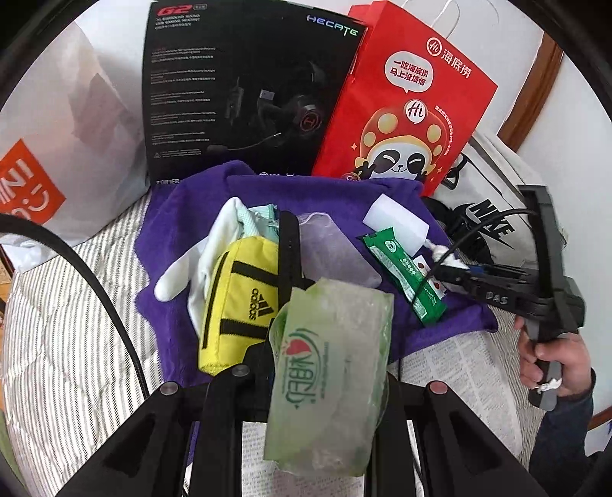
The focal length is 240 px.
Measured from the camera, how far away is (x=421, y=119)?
23.4 centimetres

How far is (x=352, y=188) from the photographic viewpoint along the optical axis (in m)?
0.289

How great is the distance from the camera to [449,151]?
282mm

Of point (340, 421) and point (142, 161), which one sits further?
point (142, 161)

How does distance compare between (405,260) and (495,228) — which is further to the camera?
(495,228)

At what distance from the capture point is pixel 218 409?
59 millimetres

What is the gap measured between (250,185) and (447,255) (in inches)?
9.14

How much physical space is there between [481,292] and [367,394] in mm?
162

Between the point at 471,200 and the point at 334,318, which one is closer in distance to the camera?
the point at 334,318

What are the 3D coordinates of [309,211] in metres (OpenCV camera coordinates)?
(0.008, -0.064, 0.275)

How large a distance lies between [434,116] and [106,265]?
0.429m

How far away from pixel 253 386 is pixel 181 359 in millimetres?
75

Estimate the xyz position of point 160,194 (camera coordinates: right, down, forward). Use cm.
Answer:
(-16.7, -8.4, 23.1)

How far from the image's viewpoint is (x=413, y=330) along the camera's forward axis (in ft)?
0.712

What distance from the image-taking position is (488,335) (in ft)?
0.789

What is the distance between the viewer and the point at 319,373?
61 millimetres

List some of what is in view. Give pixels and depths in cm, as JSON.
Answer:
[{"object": "held tissue pack", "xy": [329, 382], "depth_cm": 6.0}, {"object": "black box", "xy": [237, 88], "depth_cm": 17.3}]

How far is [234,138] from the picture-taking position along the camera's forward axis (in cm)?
22.1
